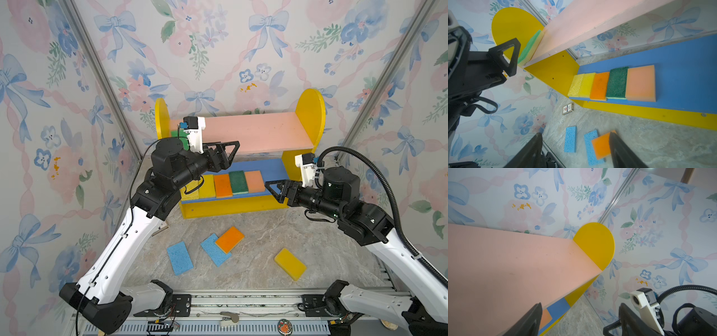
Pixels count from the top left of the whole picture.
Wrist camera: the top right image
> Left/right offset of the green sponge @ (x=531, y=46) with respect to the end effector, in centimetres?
13.5 centimetres to the left or so.
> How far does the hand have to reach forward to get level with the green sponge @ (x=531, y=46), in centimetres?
About 25.4 centimetres.
